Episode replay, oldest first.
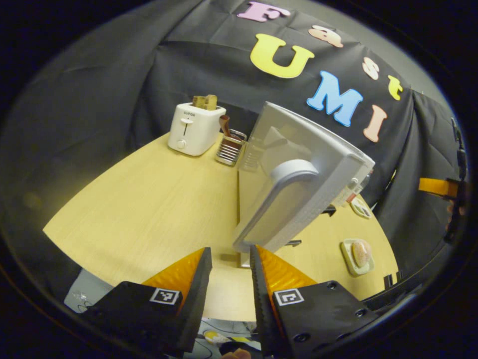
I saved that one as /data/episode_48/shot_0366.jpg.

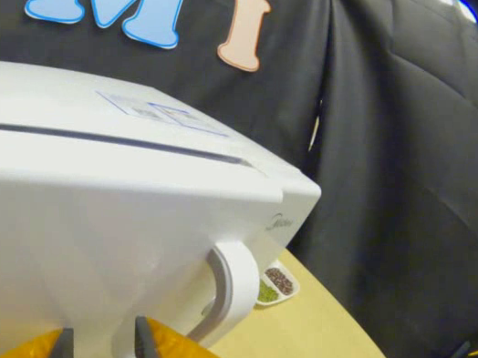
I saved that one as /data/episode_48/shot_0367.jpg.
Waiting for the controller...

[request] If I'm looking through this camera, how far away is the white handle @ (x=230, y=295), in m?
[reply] 0.128 m or so.
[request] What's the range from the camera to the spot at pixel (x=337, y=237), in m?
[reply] Looks like 0.945 m.
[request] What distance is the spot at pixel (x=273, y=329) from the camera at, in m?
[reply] It's about 0.413 m away.
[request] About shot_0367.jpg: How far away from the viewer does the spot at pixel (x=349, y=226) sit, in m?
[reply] Somewhere near 0.950 m.
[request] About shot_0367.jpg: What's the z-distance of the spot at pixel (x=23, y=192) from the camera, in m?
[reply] Roughly 0.067 m.
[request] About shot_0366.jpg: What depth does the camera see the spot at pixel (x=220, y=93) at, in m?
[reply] Approximately 0.732 m.
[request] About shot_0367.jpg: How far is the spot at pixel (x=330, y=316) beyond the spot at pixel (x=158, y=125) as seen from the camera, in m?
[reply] That's about 0.355 m.
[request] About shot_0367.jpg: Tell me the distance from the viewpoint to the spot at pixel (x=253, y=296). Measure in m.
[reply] 0.136 m, roughly.
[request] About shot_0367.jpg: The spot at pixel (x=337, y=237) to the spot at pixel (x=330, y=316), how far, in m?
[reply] 0.457 m
